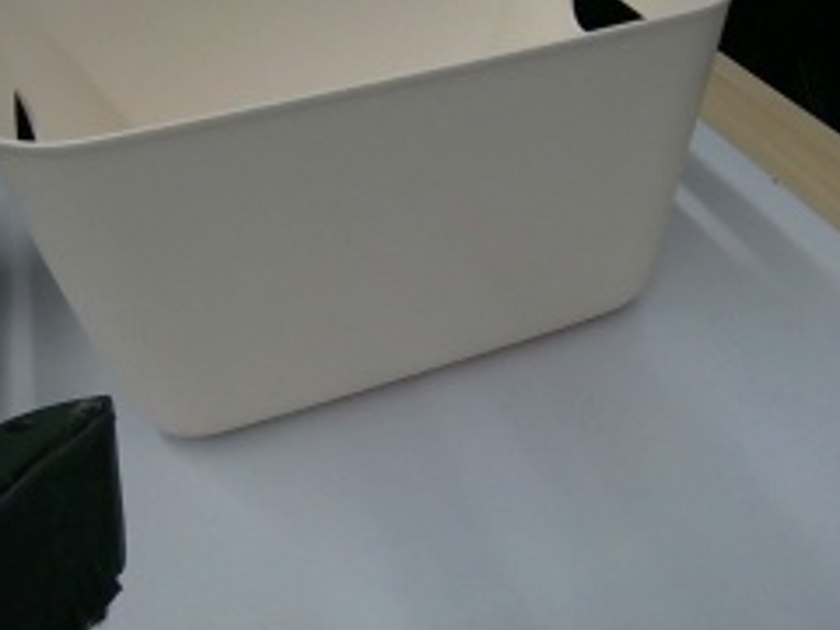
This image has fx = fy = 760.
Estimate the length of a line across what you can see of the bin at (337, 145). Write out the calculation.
True size ≈ 23.6 cm
Opposite edges: (8, 190), (673, 190)
Apparent size = 673 - 8 = 665 px
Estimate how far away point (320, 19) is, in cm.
38.4
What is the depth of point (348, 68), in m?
0.406
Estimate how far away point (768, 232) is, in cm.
38.7
